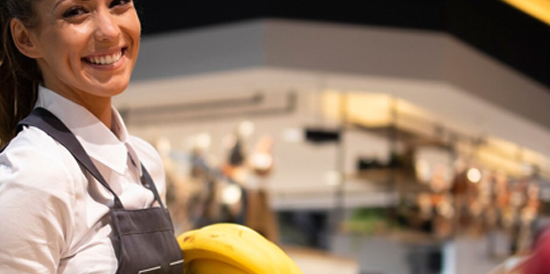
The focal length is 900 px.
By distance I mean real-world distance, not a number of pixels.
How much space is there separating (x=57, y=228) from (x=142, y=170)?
1.10 ft

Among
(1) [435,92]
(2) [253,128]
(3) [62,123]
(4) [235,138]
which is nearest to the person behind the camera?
(3) [62,123]

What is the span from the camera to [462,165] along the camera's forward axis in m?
8.06

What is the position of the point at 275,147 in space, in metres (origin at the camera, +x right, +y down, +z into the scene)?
(0.00, 0.12, 10.35)

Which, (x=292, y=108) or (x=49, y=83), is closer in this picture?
(x=49, y=83)

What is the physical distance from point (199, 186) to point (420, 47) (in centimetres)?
231

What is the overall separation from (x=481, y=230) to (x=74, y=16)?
7571 mm

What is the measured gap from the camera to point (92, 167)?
1.49 meters

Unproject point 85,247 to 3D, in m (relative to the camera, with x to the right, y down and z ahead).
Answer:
(-0.30, 0.18, 1.45)

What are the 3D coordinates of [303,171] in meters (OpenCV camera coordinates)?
(0.38, 0.47, 12.27)

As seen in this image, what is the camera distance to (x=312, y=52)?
6.02 metres

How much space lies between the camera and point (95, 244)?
1.46m

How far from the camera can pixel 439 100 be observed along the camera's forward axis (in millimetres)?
6729

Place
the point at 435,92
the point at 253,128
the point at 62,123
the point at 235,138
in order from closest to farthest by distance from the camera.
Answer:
the point at 62,123, the point at 435,92, the point at 235,138, the point at 253,128

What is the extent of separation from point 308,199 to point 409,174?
6.30m

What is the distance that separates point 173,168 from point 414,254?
9455mm

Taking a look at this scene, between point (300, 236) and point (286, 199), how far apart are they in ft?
2.19

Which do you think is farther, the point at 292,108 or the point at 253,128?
the point at 253,128

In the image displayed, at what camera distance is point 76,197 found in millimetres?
1439

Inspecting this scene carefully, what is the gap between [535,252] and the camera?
52cm

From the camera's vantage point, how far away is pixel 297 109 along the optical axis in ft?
25.4

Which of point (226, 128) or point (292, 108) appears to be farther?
point (226, 128)

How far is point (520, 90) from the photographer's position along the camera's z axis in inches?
282
